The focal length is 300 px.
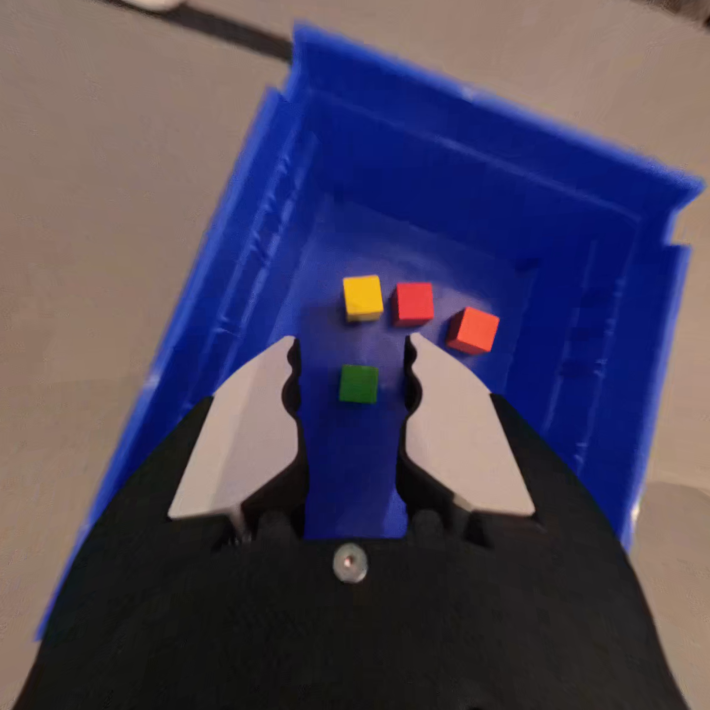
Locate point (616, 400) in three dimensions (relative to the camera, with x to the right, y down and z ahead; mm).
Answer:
(130, 23, 148)

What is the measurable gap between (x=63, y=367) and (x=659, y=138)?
528 millimetres

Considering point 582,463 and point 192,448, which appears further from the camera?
point 582,463

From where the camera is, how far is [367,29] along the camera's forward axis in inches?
10.12

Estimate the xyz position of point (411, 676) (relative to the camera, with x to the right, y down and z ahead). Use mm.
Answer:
(7, 42, 39)

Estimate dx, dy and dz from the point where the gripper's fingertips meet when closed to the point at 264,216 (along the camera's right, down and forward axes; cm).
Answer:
(-4.7, -6.7, 1.3)

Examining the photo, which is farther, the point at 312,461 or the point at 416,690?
the point at 312,461

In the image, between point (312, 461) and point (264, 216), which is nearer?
point (264, 216)

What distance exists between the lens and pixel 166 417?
0.13 metres

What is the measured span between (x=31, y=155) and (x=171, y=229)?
4.70 inches

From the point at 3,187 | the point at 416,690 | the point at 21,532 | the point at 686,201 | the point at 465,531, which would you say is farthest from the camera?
the point at 3,187

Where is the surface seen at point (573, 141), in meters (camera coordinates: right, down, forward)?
(0.107, -0.104, 0.145)

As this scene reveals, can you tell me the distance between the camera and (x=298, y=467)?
0.07 m

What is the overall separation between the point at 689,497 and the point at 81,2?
627 mm

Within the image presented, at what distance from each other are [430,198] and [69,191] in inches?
10.69

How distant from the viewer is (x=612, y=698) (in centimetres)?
3.7

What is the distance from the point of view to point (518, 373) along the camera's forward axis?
224 millimetres

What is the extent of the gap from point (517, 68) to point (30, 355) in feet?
1.50

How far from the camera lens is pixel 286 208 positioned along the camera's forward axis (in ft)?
0.60

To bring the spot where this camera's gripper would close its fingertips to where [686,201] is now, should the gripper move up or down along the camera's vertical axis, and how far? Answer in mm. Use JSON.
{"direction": "up", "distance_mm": 71}

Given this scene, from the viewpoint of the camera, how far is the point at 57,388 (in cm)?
21.3

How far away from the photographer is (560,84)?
26.6cm

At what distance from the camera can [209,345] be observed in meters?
0.15

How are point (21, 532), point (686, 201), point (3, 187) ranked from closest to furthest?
1. point (686, 201)
2. point (21, 532)
3. point (3, 187)

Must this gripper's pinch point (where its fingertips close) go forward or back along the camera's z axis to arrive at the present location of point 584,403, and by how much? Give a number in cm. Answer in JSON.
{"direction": "forward", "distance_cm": 1.9}

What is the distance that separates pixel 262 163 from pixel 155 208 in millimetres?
142

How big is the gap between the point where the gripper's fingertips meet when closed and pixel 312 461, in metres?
0.12
